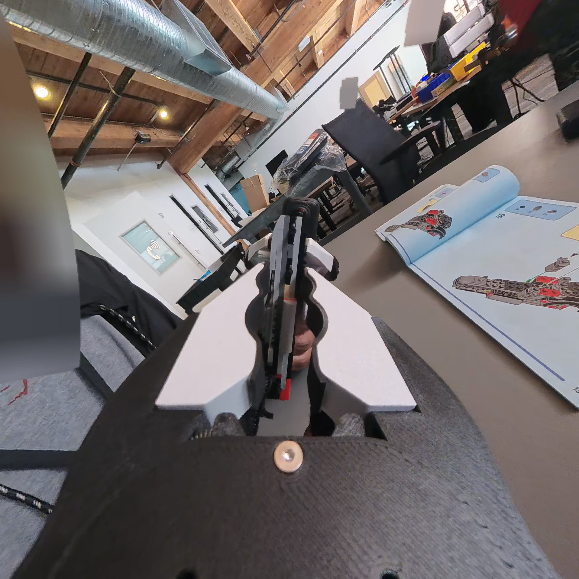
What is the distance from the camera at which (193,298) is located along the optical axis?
177.5cm

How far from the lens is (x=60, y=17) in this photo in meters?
1.406

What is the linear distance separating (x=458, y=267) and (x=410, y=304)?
0.056 m

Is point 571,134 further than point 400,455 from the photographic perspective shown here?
Yes

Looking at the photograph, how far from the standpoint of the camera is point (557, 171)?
0.247m

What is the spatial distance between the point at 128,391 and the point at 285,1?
6656mm

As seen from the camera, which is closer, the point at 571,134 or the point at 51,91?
the point at 571,134

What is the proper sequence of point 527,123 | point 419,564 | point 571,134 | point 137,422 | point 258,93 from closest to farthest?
1. point 419,564
2. point 137,422
3. point 571,134
4. point 527,123
5. point 258,93

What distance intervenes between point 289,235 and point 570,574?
0.565 ft

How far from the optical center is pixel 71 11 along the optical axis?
1424mm

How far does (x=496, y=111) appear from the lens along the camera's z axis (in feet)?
6.044

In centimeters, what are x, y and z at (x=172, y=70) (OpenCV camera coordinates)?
(-116.8, -218.1, 242.2)

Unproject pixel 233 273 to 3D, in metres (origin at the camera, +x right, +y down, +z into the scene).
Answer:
(-1.139, -0.329, 4.960)

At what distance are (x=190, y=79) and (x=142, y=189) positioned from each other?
101.54 inches

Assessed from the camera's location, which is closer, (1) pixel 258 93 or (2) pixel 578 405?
(2) pixel 578 405

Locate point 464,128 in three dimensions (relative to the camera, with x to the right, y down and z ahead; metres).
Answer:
(2.120, -1.945, 2.947)

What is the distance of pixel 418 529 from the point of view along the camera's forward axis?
4.2 centimetres

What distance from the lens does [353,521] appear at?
4.2 centimetres

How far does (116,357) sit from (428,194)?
20.49 inches

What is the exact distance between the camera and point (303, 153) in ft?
5.077

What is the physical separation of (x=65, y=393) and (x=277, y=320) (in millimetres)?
257

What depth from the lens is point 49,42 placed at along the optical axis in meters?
2.087

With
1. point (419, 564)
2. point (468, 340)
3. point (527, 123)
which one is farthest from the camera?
point (527, 123)
